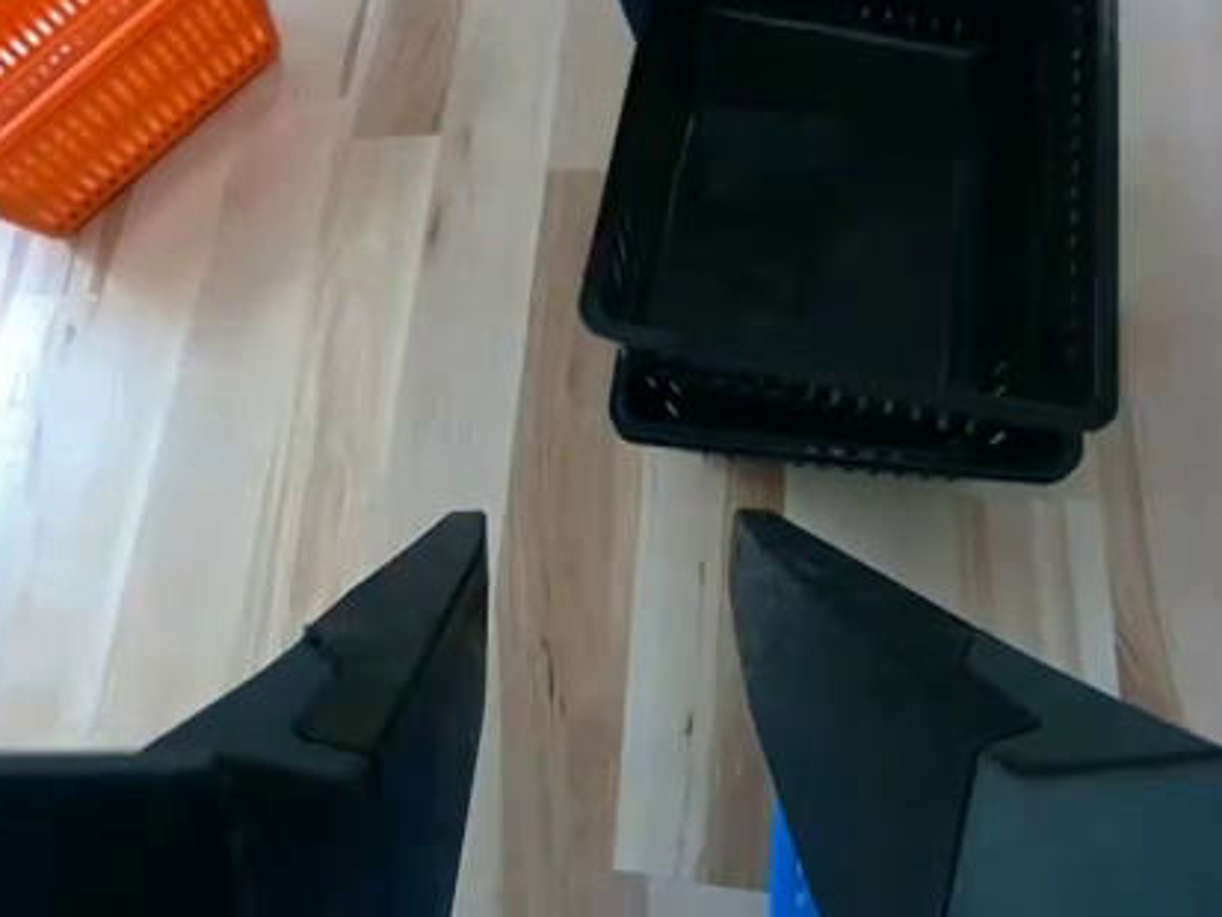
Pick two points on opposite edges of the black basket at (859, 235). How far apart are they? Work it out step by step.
Real span ≈ 12.9 cm
Edge pixels: (629, 99), (1116, 162)
Span in pixels = √((1116 - 629)² + (162 - 99)²) = 491 px
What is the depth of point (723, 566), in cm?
29.0
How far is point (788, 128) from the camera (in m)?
0.324
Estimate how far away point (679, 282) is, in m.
0.311
